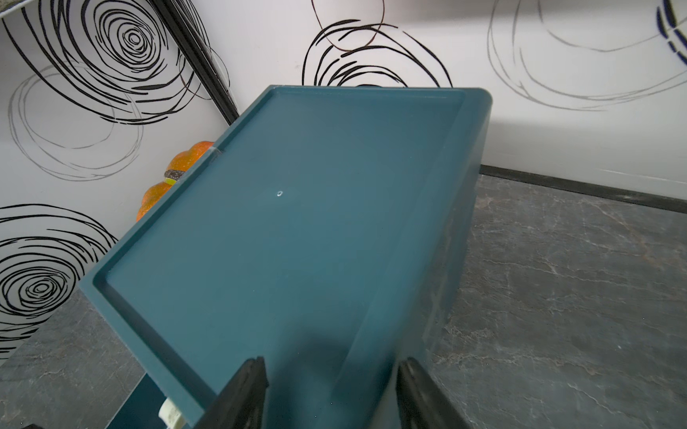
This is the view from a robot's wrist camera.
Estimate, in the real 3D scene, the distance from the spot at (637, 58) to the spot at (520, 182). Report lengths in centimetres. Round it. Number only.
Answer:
15
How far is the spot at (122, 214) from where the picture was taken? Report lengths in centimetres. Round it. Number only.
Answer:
59
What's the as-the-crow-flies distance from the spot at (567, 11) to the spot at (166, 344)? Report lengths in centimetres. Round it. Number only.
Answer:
43
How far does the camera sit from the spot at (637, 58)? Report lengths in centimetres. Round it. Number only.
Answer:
28
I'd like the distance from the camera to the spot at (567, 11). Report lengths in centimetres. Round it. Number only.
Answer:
28
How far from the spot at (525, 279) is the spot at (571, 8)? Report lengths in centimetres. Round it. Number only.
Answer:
26
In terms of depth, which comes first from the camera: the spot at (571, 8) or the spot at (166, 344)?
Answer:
spot at (166, 344)
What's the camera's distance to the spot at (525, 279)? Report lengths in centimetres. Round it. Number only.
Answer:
31
